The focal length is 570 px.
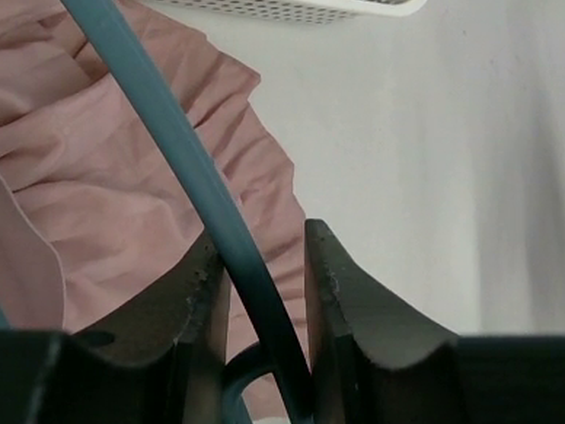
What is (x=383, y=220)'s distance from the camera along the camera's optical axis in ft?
1.67

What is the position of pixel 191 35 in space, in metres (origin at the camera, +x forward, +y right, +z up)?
(0.396, -0.066, 0.127)

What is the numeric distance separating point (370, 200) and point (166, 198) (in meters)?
0.23

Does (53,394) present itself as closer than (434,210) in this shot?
Yes

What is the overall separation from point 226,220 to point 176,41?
313 millimetres

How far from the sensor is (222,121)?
393mm

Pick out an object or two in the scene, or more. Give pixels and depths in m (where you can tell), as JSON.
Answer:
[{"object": "basket", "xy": [286, 8]}, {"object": "skirt", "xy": [96, 146], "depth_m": 0.292}]

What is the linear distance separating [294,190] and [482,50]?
344 mm

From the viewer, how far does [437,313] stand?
541 mm

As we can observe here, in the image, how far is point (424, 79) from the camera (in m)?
0.57

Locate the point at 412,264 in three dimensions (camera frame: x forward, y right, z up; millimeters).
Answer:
(527, 119, -46)

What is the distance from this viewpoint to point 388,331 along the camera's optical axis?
8.0 centimetres

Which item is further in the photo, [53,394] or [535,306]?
[535,306]

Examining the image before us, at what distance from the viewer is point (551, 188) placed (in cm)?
70.8

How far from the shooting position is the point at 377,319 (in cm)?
8.5

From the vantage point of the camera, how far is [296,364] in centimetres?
11.6

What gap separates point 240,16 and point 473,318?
14.60 inches

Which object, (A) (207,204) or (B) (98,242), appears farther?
(B) (98,242)
